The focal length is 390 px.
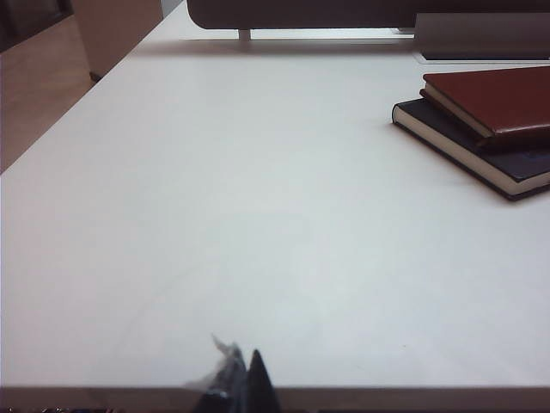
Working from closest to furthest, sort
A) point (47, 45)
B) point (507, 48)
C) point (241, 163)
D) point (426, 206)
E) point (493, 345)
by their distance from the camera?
point (493, 345), point (426, 206), point (241, 163), point (507, 48), point (47, 45)

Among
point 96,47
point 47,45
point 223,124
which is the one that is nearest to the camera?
point 223,124

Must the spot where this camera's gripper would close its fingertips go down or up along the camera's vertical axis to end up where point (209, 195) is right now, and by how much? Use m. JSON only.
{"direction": "up", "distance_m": 0.049}

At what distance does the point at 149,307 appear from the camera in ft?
0.847

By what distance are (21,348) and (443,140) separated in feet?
1.282

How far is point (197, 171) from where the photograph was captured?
390 mm

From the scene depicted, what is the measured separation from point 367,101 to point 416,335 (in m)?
0.356

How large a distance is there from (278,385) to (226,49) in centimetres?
64.4

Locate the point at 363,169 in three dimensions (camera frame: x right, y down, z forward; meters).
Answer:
(0.081, -0.038, 0.389)

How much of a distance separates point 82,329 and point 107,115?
0.332 metres

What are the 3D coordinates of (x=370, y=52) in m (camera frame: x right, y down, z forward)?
(0.156, -0.275, 0.693)

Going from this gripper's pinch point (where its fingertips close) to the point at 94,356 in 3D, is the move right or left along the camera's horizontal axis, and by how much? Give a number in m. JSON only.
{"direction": "left", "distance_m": 0.101}

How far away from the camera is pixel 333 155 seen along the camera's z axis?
412mm

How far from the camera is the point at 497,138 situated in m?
0.358

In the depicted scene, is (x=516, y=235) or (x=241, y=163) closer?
(x=516, y=235)

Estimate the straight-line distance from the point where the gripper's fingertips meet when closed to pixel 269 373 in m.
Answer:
0.136

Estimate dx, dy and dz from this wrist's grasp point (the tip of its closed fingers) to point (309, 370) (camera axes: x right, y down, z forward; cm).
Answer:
(2.5, 5.4, 12.6)

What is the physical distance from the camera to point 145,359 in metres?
0.229

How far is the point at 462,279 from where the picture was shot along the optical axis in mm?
272

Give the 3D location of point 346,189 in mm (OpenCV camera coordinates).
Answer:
(60, -16, 360)

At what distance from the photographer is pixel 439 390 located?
21.2cm

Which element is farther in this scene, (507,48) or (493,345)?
(507,48)

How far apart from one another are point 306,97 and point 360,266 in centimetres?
31.9

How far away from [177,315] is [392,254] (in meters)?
0.159

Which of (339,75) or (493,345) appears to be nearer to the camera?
(493,345)

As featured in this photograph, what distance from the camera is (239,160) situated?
40.5 cm

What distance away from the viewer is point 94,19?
2378mm
